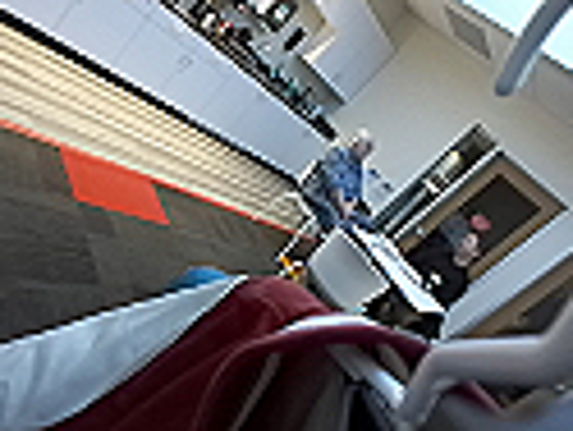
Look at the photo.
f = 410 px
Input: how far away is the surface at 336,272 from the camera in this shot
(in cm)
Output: 251.6 cm, roughly.
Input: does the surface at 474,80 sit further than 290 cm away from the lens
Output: yes
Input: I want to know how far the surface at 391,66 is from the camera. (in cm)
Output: Approximately 570.4 cm.
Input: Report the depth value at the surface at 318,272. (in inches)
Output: Its depth is about 100.6 in.
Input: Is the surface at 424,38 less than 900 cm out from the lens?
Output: yes
